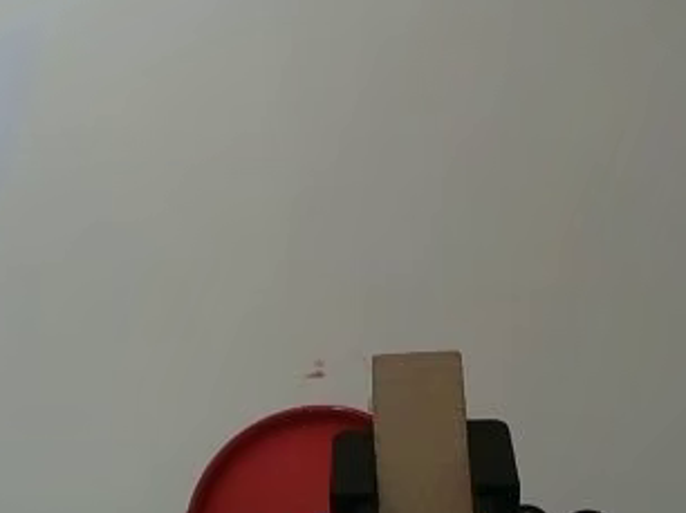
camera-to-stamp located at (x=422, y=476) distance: 16 centimetres.
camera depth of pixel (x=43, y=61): 33 centimetres.
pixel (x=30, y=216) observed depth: 29 centimetres.
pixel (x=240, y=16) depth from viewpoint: 34 centimetres.
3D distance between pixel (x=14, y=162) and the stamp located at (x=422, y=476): 20 centimetres.
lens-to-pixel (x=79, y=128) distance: 31 centimetres.
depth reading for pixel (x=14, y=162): 30 centimetres.
